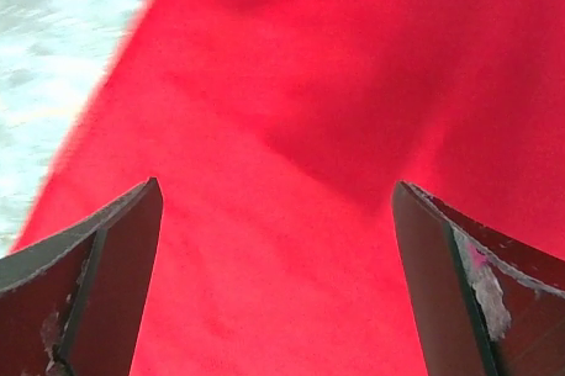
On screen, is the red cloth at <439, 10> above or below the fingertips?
above
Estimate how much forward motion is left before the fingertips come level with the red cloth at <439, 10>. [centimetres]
5.6 cm
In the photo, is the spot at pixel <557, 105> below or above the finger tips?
above
